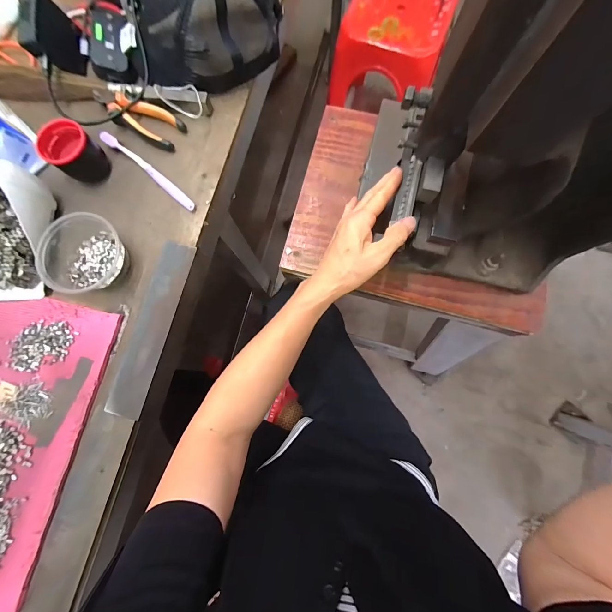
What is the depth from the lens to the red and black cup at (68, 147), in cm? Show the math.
Edges: (42, 125), (105, 181)
Actual span across the line of sight ~ 12.2 cm
Span in pixels = sqrt((105 - 42)**2 + (181 - 125)**2) = 84 px
Focal length ~ 280 px
Depth = focal length * actual span / span in pixels = 280 * 12.2 / 84 = 40.7 cm
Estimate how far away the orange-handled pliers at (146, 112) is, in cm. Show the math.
Edges: (106, 103), (175, 149)
Actual span across the line of sight ~ 12.7 cm
Span in pixels = sqrt((175 - 106)**2 + (149 - 103)**2) = 83 px
Depth = focal length * actual span / span in pixels = 280 * 12.7 / 83 = 42.8 cm
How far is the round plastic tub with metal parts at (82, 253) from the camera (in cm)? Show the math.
Edges: (35, 254), (128, 254)
Actual span across the line of sight ~ 12.8 cm
Span in pixels = 128 - 35 = 93 px
Depth = focal length * actual span / span in pixels = 280 * 12.8 / 93 = 38.5 cm
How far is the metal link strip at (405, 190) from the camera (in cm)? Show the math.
Edges: (413, 154), (400, 219)
Actual span across the line of sight ~ 7.6 cm
Span in pixels = sqrt((413 - 400)**2 + (219 - 154)**2) = 66 px
Depth = focal length * actual span / span in pixels = 280 * 7.6 / 66 = 32.2 cm
